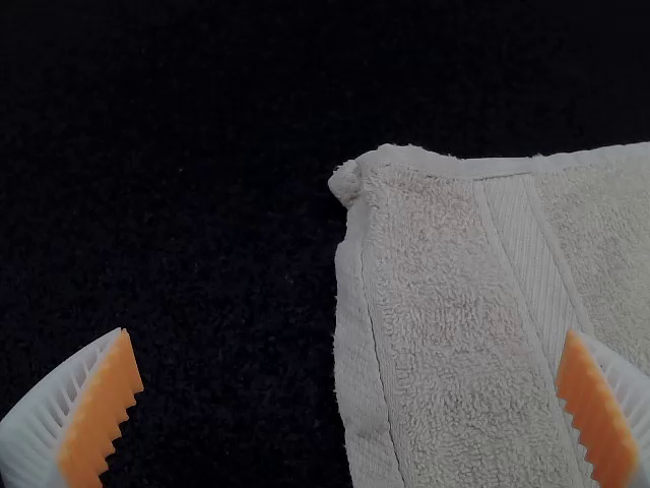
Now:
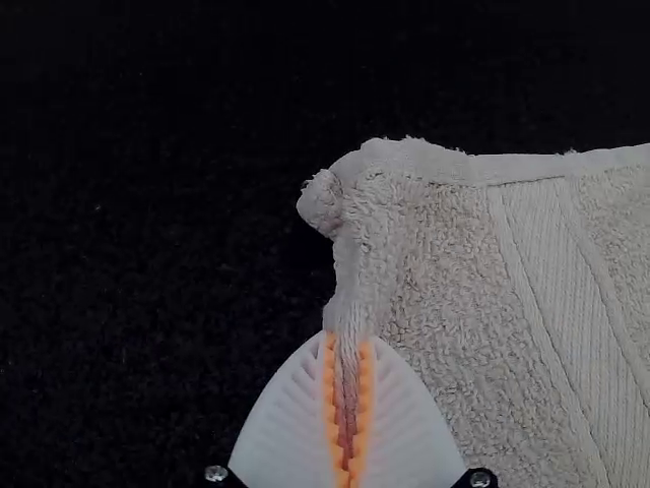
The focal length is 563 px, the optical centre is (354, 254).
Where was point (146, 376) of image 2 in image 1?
[211, 281]
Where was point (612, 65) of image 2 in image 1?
[578, 85]
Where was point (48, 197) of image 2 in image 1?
[140, 161]
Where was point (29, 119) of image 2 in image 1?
[121, 103]
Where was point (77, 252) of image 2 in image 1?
[164, 199]
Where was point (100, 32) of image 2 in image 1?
[175, 40]
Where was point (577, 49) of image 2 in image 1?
[549, 72]
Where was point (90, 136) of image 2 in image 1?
[173, 120]
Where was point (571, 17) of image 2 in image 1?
[549, 45]
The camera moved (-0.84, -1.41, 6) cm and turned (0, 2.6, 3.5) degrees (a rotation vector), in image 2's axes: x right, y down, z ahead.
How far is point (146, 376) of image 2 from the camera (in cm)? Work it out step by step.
In image 1: (211, 281)
Lens distortion: too large to triangulate
Estimated depth ≈ 10.7 cm
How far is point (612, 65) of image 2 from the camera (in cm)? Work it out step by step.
In image 1: (578, 85)
Lens distortion: too large to triangulate
Estimated depth ≈ 18.3 cm
